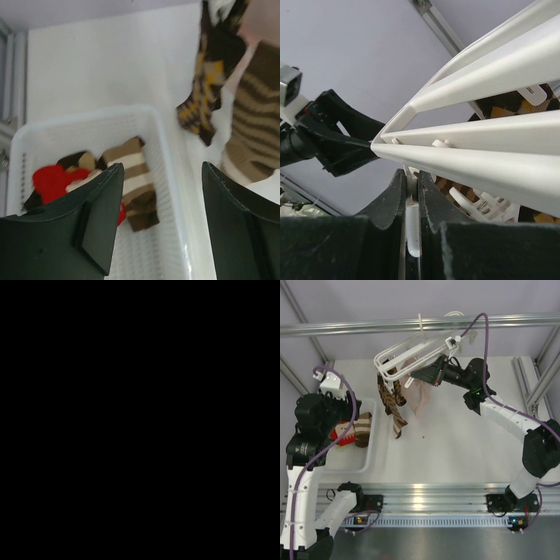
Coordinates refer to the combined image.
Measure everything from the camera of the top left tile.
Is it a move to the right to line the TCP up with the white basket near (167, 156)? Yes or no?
yes

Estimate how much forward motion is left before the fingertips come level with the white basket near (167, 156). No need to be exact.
0.15m

